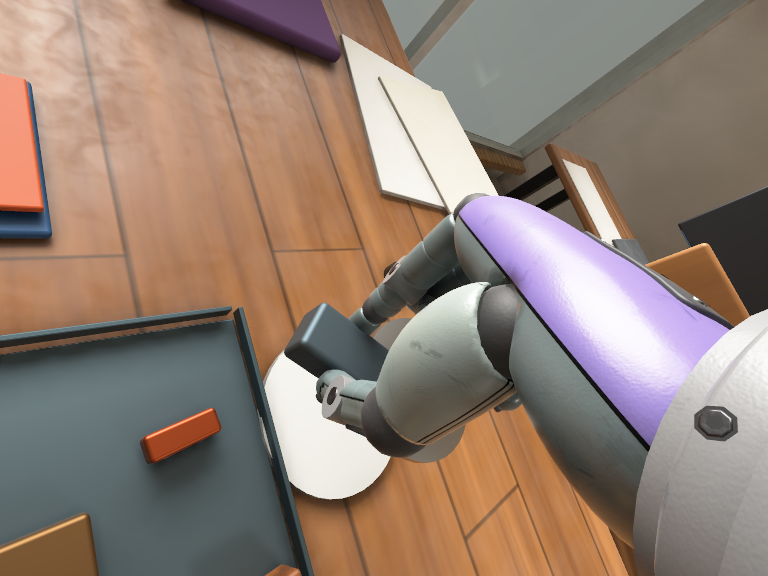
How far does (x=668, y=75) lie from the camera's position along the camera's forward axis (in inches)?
79.56

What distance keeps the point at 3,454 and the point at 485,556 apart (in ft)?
1.35

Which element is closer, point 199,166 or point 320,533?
point 320,533

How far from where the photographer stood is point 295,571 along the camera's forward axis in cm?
24.5

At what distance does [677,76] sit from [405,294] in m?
2.68

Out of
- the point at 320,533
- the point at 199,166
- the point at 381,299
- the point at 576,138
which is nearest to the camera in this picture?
the point at 381,299

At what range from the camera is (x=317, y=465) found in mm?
302

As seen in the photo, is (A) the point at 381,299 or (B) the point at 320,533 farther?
(B) the point at 320,533

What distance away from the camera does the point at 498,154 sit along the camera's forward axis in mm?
2323

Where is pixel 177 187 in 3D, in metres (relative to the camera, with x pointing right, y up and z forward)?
(-0.183, 0.089, 0.327)

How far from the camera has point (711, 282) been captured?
936mm

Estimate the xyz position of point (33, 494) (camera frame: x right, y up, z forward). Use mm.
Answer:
(-192, -113, 202)

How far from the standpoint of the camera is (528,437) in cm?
51.6

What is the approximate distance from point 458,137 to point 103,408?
2.257 ft

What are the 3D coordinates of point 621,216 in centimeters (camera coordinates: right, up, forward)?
(102.6, 30.9, 159.6)

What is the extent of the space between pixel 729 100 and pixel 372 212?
2.39 meters

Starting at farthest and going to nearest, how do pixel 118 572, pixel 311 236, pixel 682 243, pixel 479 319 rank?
pixel 682 243 > pixel 311 236 > pixel 118 572 > pixel 479 319

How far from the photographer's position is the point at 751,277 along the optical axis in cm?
128.4

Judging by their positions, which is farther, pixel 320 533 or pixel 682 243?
pixel 682 243

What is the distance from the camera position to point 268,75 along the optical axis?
45.9 centimetres

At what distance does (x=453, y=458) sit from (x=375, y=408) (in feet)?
1.16

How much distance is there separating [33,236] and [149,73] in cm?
20.3

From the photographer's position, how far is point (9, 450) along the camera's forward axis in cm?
20.3
